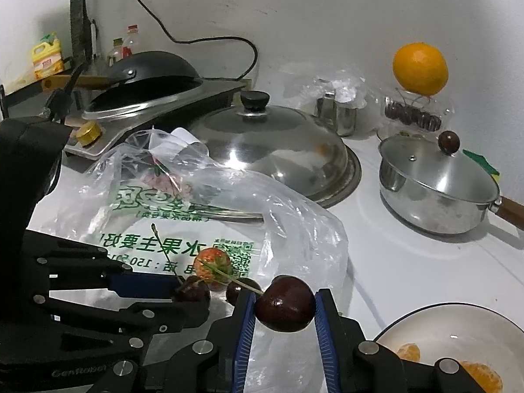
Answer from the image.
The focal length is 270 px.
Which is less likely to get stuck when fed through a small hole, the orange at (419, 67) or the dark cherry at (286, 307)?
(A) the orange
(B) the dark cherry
B

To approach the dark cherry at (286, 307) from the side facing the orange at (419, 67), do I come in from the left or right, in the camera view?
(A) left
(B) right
B

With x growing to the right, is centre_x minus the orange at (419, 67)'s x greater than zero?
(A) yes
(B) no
B

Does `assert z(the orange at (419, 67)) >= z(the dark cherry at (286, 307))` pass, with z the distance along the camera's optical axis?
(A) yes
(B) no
A

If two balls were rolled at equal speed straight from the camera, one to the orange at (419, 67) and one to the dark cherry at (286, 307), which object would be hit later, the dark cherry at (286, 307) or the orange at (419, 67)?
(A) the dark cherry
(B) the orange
B

